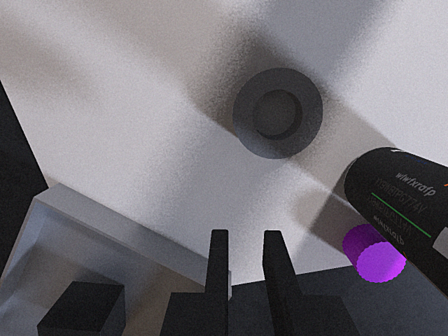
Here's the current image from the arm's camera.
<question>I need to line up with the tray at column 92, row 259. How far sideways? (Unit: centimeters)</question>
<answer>left: 12.4</answer>
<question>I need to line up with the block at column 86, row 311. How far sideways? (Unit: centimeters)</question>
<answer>left: 11.7</answer>
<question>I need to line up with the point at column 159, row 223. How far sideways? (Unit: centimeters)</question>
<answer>left: 6.6</answer>
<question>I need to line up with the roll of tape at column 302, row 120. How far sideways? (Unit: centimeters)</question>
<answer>right: 3.7</answer>
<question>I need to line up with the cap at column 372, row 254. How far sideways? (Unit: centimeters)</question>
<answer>right: 9.4</answer>
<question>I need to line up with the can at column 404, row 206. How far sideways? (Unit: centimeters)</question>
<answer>right: 7.8</answer>
